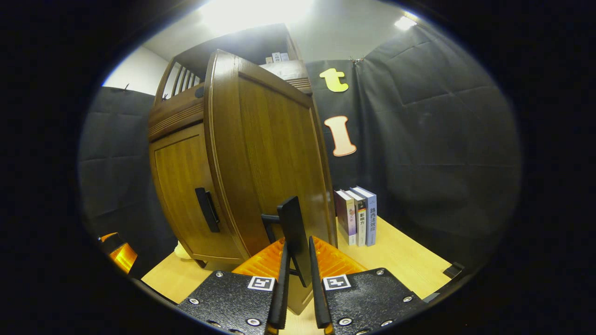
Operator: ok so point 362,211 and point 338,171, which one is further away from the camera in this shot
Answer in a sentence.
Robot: Point 338,171, it's more distant.
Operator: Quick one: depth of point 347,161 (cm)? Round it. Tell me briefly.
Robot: About 88 centimeters.
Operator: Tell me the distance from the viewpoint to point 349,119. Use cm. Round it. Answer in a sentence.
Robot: Point 349,119 sits about 88 centimeters away.
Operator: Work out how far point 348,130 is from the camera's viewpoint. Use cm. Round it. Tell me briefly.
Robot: Estimated at 88 centimeters.
